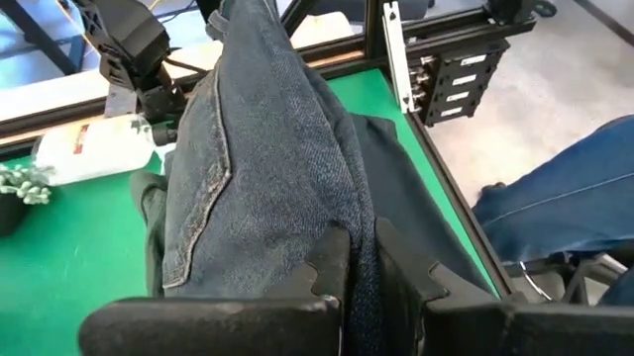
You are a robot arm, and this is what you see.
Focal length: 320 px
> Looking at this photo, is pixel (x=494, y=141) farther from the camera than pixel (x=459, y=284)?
yes
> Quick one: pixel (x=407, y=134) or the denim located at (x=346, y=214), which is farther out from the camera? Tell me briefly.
Pixel (x=407, y=134) is deeper.
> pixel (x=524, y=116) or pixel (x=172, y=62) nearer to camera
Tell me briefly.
Pixel (x=172, y=62) is in front.
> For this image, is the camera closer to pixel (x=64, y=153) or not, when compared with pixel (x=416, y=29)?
yes
